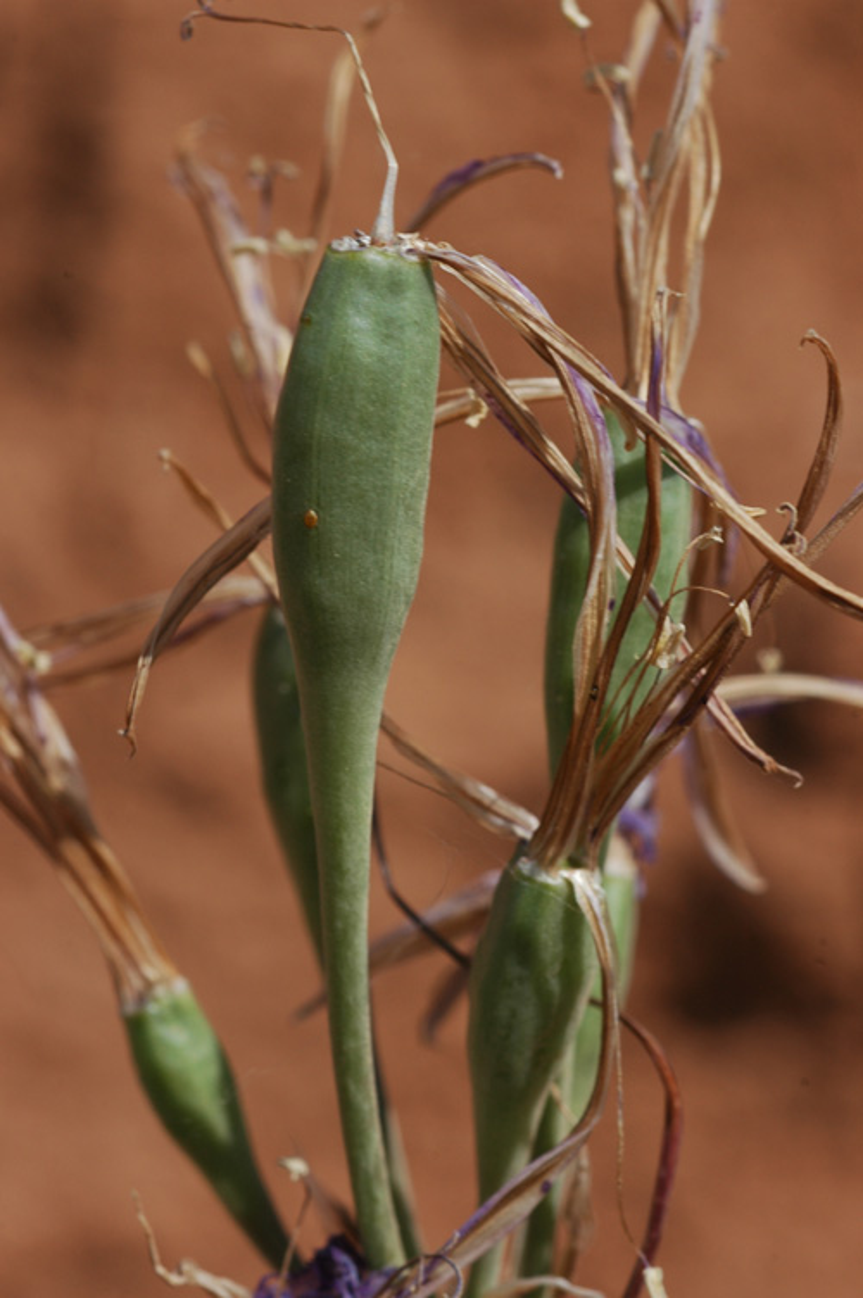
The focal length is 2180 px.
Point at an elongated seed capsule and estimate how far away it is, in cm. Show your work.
Pixel: (356, 613)
Edges: (356, 247), (370, 1262)
Apparent span = sqrt((370 - 356)^2 + (1262 - 247)^2) = 1015 px
True span: about 5.9 cm
Distance from the camera = focal length * true span / apparent span = 2180 * 5.9 / 1015 = 12.7 cm
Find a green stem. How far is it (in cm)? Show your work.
Pixel: (352, 955)
Edges: (332, 691), (373, 1266)
Apparent span = sqrt((373 - 332)^2 + (1266 - 691)^2) = 576 px
True span: about 3.7 cm
Distance from the camera = focal length * true span / apparent span = 2180 * 3.7 / 576 = 14.0 cm
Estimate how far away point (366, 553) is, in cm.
12.8
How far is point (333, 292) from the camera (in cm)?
12.4
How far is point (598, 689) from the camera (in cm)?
13.8
